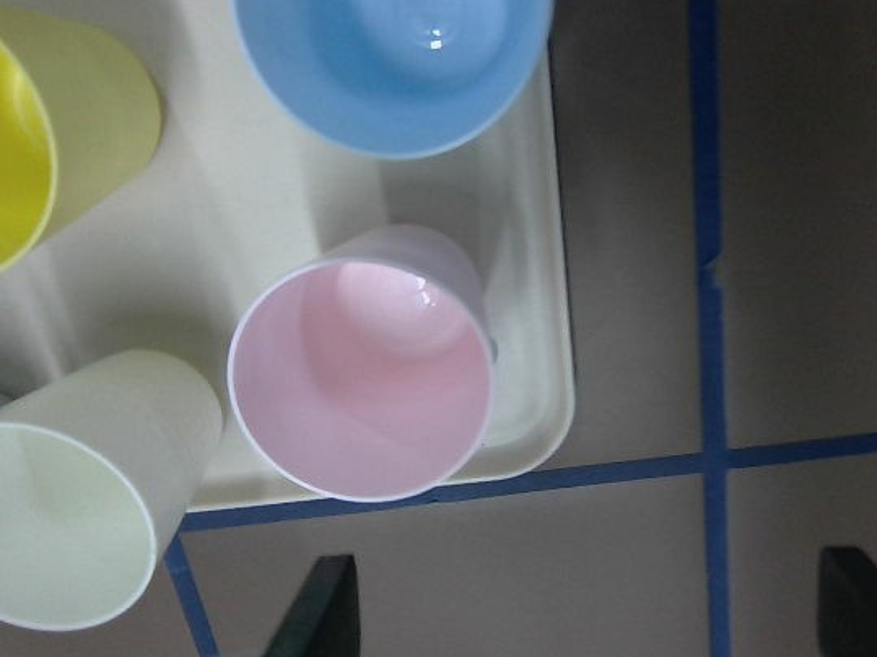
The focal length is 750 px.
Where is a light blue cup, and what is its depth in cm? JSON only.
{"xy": [391, 17], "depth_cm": 24.8}
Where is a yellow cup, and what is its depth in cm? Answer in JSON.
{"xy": [67, 130], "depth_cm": 19.8}
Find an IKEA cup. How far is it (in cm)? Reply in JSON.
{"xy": [360, 374], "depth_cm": 28.1}
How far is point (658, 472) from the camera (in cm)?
32.4
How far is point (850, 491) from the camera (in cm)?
32.9
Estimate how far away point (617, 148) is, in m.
0.277
